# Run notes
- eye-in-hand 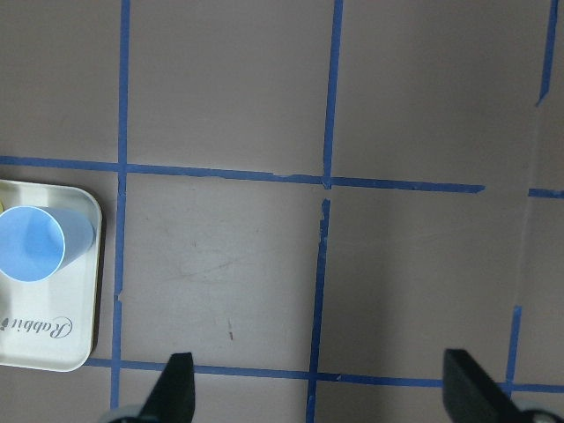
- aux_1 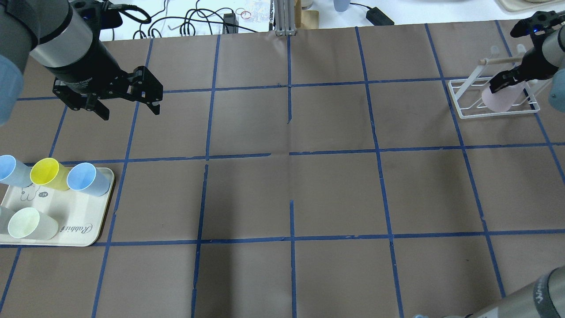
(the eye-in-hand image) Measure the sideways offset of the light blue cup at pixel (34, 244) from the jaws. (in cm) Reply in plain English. I need to move sideways to line up with the light blue cup at pixel (34, 244), and the move is 29.3cm left.
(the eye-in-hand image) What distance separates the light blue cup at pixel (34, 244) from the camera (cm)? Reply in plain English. The camera depth at the light blue cup at pixel (34, 244) is 45.7cm.
